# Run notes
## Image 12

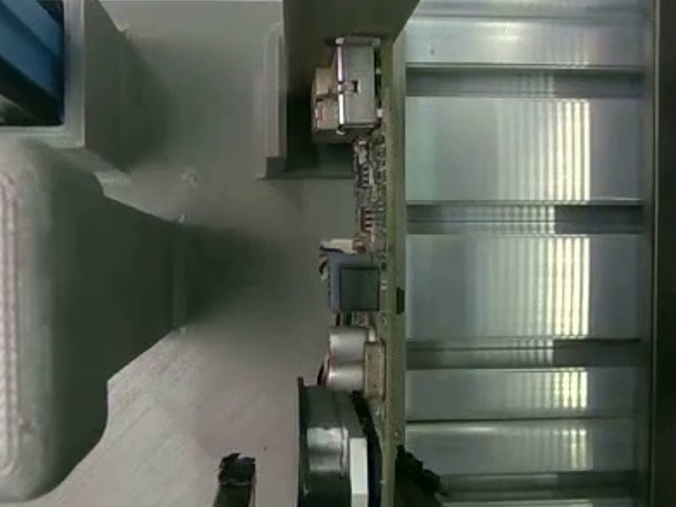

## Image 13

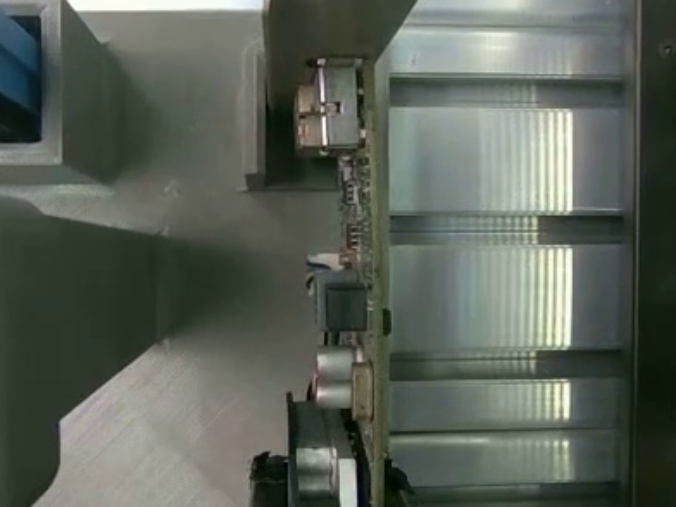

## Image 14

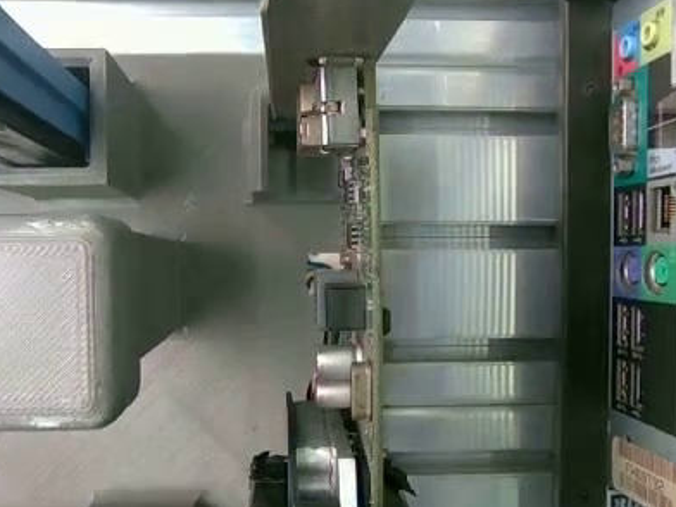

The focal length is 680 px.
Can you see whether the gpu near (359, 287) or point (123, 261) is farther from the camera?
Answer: The gpu near (359, 287) is the more distant one.
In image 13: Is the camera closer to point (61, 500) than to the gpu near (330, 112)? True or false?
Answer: False.
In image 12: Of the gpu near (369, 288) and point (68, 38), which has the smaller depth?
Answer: That's the gpu near (369, 288).
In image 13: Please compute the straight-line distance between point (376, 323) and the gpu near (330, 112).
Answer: It comes to 0.037 m.
